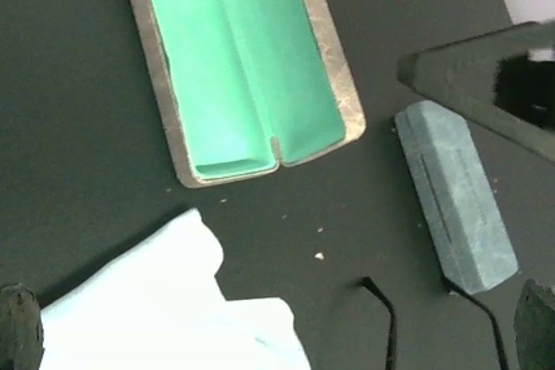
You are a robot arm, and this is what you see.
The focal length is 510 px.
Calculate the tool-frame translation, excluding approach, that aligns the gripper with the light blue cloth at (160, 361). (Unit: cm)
Move the gripper 5.7 cm to the left and 12.6 cm down.

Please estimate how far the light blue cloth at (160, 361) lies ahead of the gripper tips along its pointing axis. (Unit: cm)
Roughly 9.7 cm ahead of the tips.

